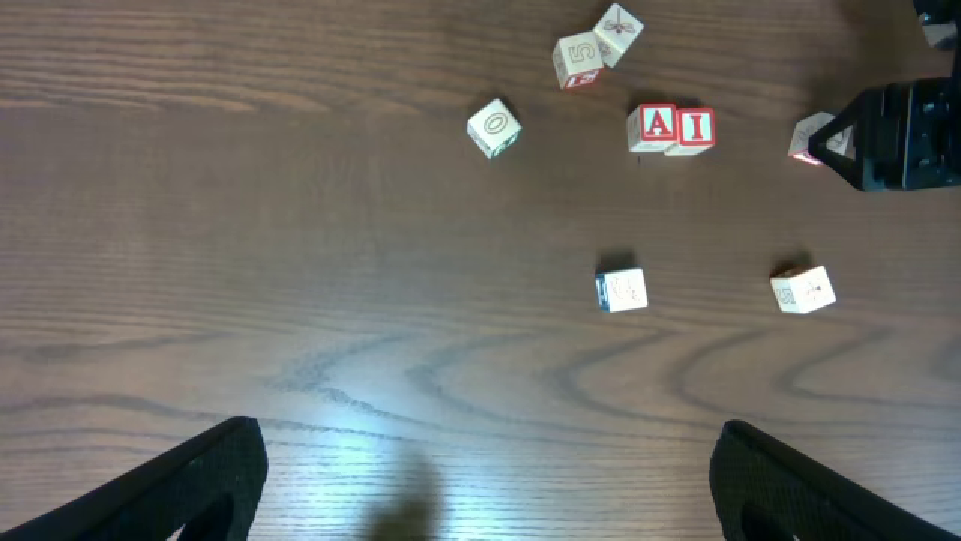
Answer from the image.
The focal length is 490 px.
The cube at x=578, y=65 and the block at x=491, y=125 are 3.3 in apart.
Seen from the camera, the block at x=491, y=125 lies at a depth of 14.7 in.
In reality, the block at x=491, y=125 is 1.3 in wide.
